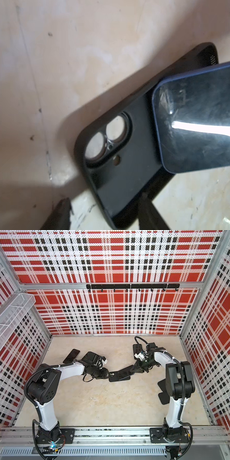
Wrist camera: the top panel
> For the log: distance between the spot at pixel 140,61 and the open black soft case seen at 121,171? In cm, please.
7.0 centimeters
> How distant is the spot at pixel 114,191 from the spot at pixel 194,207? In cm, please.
11.8 centimeters
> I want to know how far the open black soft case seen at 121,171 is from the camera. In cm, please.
11.8 centimeters
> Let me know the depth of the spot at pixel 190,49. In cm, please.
14.9 centimeters
